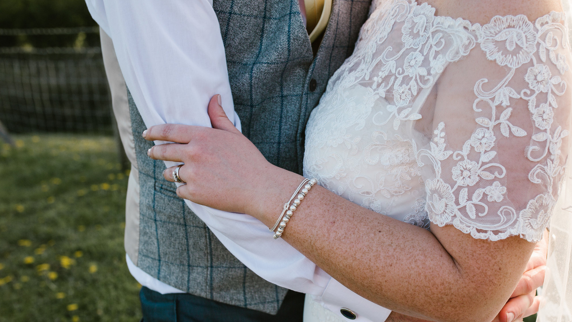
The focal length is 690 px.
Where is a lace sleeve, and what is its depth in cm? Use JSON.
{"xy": [496, 126], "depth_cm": 65.0}
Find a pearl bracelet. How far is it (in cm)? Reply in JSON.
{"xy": [291, 207], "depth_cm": 71.7}
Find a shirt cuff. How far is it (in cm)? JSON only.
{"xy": [353, 305], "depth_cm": 79.1}
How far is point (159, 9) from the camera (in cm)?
70.3
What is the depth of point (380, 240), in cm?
71.1
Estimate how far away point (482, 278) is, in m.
0.69
